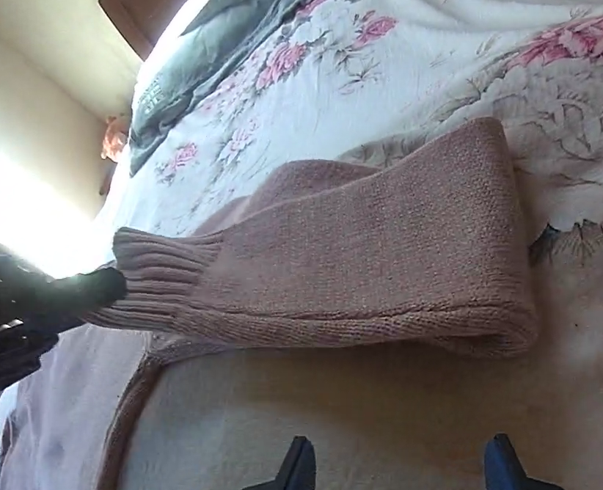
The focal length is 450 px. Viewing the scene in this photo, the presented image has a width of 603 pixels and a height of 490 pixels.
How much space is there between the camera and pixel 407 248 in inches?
8.20

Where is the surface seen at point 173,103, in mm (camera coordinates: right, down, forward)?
(-365, -397, 1184)

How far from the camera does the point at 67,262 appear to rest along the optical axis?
5.595 feet

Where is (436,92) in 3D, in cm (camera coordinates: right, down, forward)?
(9.6, -11.9, 31.9)

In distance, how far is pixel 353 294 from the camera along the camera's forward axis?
0.21 m

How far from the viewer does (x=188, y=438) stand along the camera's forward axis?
20.1 centimetres

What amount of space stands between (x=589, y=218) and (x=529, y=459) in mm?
114

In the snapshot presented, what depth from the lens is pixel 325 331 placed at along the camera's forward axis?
19.9 cm

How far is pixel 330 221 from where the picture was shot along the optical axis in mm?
249

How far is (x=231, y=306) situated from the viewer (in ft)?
0.75

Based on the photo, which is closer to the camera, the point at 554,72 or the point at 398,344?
the point at 398,344

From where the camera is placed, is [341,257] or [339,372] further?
[341,257]

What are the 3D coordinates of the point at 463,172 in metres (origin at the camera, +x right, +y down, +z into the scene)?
(0.080, -0.039, 0.217)

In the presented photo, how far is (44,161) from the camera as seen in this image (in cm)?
181.2

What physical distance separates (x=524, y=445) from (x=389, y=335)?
0.07m

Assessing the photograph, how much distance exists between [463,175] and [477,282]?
0.07m

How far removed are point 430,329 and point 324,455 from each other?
2.70 inches

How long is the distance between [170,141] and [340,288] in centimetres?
104.8

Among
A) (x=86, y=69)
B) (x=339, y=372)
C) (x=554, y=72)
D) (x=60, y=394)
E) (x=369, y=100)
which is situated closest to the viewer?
(x=339, y=372)

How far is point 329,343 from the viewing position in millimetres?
199

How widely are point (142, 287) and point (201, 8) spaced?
49.02 inches

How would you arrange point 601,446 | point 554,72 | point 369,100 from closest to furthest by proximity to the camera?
point 601,446
point 554,72
point 369,100

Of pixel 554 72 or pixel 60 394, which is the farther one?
pixel 60 394
